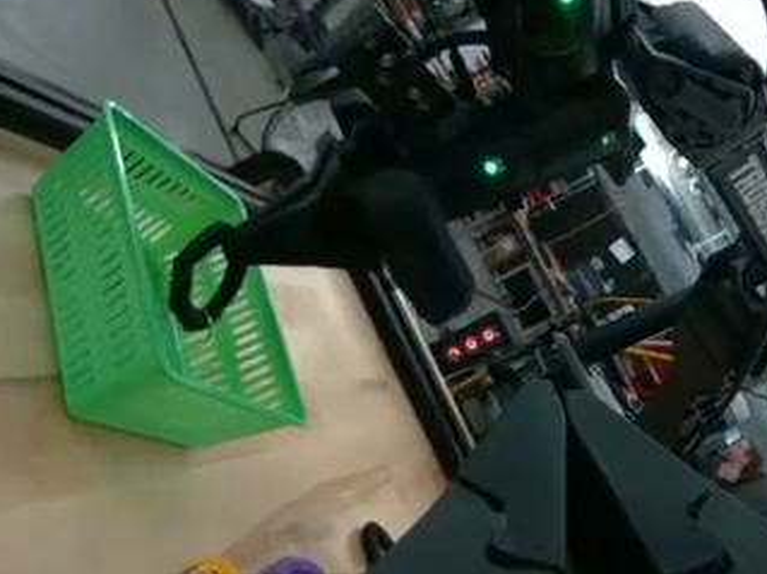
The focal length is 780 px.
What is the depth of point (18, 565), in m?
0.23
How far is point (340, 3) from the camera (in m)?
3.37
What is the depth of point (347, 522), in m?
0.54
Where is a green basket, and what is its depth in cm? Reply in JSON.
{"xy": [171, 385], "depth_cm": 32.1}
